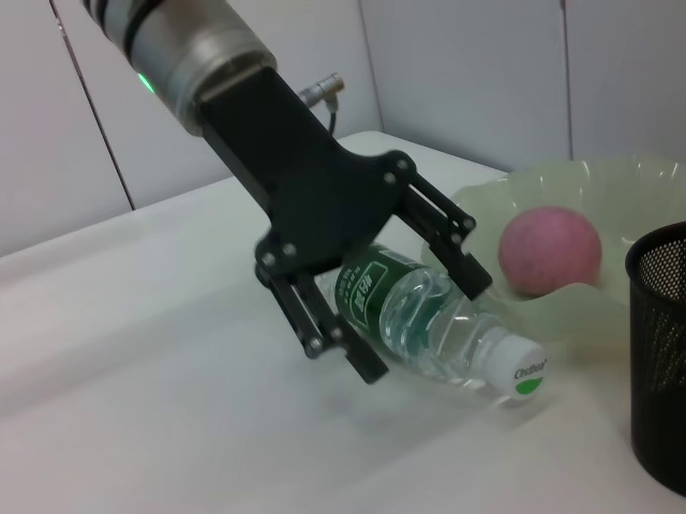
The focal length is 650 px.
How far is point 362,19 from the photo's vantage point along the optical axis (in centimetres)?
87.3

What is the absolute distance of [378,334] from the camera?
40.7cm

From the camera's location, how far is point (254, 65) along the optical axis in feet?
1.025

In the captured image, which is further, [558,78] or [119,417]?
[558,78]

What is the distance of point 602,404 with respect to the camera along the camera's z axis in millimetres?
360

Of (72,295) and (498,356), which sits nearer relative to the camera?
(498,356)

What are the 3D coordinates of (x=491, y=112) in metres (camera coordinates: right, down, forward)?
(0.148, -0.152, 0.682)

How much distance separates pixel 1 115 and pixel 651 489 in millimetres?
733

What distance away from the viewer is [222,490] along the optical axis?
0.360m

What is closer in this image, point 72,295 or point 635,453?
point 635,453

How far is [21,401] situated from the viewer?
0.481 m

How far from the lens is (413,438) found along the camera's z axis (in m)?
0.365

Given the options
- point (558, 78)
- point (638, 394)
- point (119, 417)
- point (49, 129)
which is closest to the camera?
point (638, 394)

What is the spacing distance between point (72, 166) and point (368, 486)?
23.85 inches

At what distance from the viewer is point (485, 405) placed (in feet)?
1.239

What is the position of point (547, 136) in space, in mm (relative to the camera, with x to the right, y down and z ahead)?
(185, -115, 612)

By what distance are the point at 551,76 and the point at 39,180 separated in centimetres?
58.3

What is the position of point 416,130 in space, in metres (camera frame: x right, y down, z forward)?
(0.088, -0.169, 0.855)

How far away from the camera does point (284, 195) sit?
0.295 meters

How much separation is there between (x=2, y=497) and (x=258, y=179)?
26.2 centimetres

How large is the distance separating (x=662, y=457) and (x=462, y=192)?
10.06 inches

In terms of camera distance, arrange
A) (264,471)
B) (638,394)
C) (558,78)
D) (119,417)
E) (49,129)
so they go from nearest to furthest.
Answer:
1. (638,394)
2. (264,471)
3. (119,417)
4. (558,78)
5. (49,129)

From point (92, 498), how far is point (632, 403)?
0.977ft
